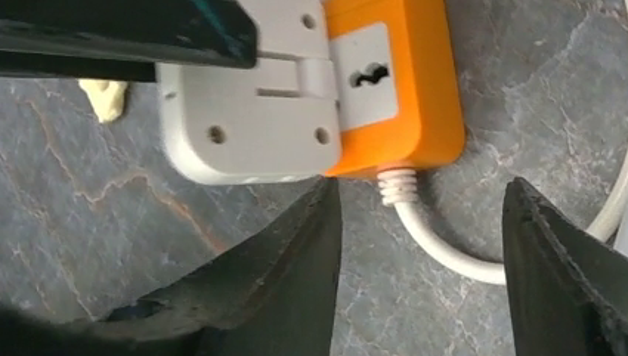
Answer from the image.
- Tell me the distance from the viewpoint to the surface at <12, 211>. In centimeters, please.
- about 41.8 centimeters
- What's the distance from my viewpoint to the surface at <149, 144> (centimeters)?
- about 33.9 centimeters
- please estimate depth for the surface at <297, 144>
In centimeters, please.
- about 20.7 centimeters
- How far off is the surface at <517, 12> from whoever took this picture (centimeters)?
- about 21.3 centimeters
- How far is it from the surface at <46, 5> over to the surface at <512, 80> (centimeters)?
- about 14.3 centimeters
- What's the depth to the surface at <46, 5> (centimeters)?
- about 14.8 centimeters
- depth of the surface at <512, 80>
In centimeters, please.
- about 21.4 centimeters
